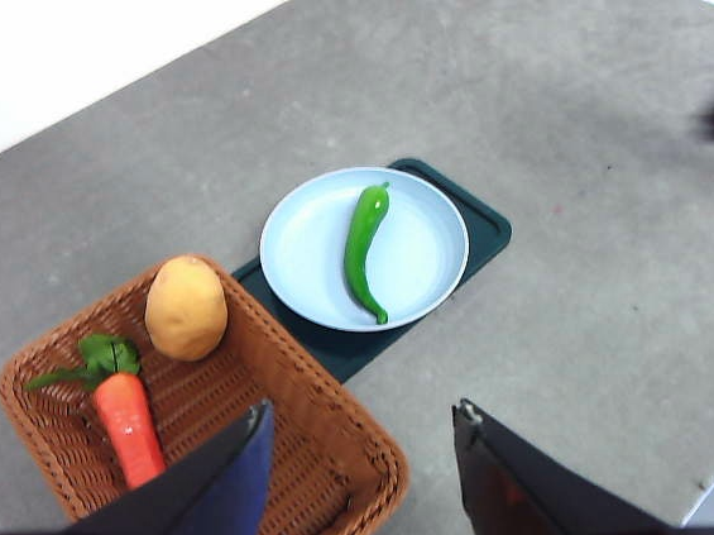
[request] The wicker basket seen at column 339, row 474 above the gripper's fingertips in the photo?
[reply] no
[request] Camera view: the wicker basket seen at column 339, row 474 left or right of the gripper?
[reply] left
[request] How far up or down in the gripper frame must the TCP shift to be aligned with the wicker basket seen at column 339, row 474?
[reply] down by 209 millimetres
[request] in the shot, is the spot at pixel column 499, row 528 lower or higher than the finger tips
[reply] lower
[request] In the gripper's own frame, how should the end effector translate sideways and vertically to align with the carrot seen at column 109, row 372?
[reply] left by 207 millimetres, down by 143 millimetres
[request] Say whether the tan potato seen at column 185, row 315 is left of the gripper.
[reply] yes
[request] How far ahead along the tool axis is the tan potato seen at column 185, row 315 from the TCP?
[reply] 306 millimetres
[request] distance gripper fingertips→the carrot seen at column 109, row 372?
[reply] 393 millimetres
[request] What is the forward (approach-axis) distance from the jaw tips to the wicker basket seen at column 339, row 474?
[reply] 257 millimetres
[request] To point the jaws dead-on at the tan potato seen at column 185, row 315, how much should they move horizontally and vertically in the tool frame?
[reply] left by 141 millimetres, down by 95 millimetres
